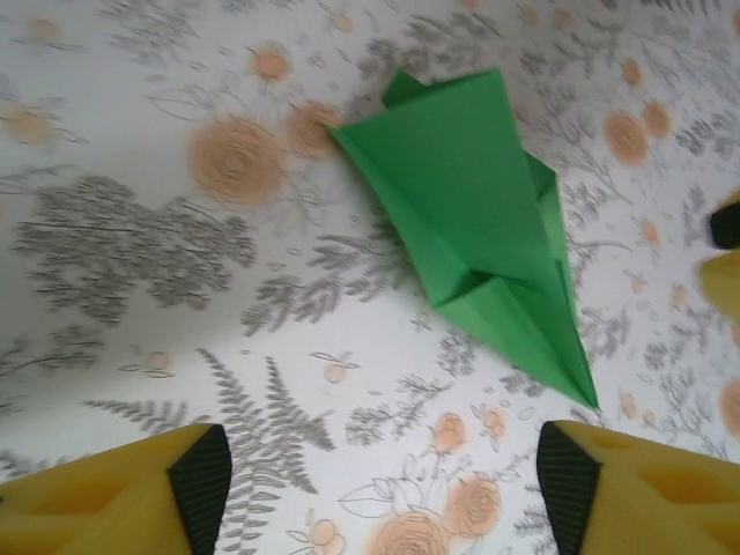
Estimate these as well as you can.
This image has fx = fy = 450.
What's the depth to the point at (400,174) in cm? 21.5
What's the depth to the point at (19,290) in cm? 16.3
What's the depth to the point at (357,496) in cm? 19.9
What's the depth to the point at (713,296) in cm? 14.5
What's the depth to the point at (190,296) in cm? 18.6
What's the depth to the point at (241,223) in cm? 19.8
